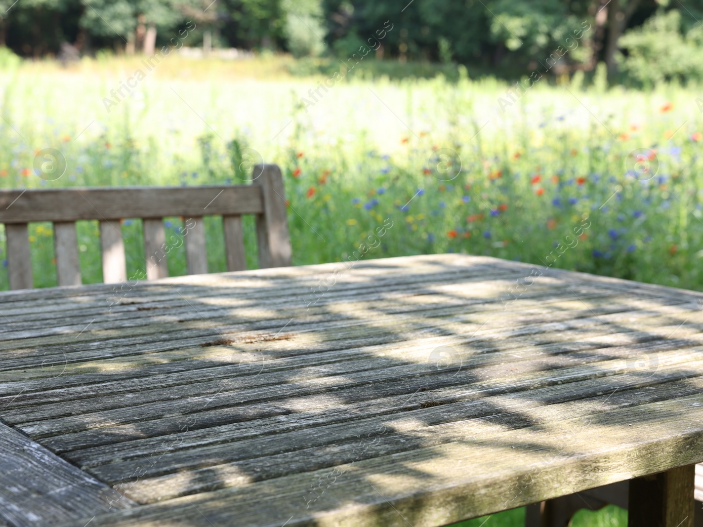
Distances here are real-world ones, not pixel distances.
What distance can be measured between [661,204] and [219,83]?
7.78 m

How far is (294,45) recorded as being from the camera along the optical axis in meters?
37.9

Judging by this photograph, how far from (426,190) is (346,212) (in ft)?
1.80

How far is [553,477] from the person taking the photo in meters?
0.92

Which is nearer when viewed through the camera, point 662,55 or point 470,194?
point 470,194

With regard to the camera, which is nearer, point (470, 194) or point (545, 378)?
point (545, 378)

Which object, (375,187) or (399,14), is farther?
(399,14)

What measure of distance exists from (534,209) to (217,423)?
3994 mm

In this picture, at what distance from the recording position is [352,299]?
1935mm

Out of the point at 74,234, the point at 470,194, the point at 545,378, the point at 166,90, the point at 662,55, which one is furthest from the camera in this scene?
the point at 662,55

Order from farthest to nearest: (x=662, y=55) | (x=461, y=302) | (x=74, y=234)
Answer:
(x=662, y=55)
(x=74, y=234)
(x=461, y=302)

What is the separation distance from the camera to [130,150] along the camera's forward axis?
197 inches

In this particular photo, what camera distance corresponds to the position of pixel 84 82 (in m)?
9.01

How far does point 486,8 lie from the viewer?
28.4 m

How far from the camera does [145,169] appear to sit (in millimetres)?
5159

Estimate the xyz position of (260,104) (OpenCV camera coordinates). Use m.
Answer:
(-1.01, -1.77, 8.53)

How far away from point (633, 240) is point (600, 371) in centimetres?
326

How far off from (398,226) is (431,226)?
0.19m

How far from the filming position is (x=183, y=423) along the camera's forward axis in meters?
1.06

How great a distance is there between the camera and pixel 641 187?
4735 millimetres

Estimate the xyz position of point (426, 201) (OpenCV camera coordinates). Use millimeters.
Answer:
(469, -388, 4820)

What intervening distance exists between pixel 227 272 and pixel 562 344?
1.15m

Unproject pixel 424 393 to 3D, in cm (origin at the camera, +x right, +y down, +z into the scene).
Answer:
(11, 20, 120)
